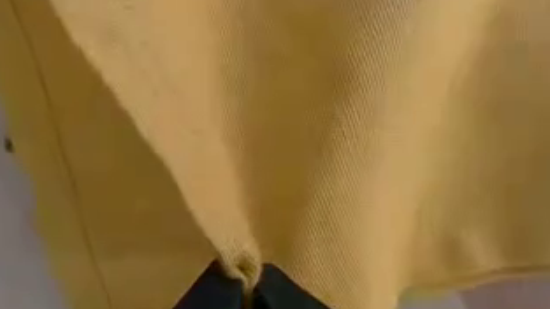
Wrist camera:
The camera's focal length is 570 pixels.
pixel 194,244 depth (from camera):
0.15 metres
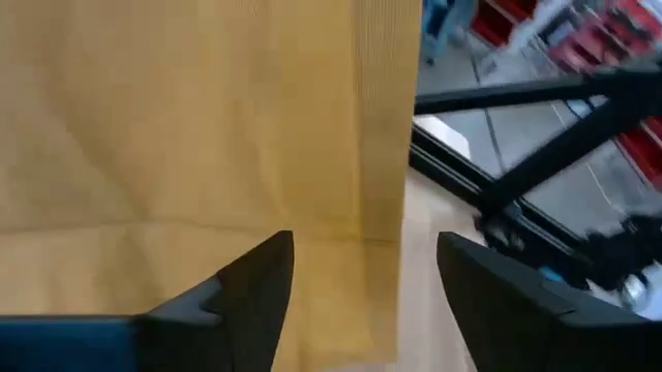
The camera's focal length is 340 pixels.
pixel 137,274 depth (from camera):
0.19 metres
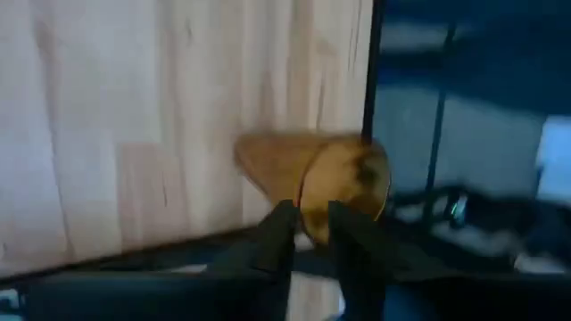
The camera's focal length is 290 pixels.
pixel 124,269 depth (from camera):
0.27 metres
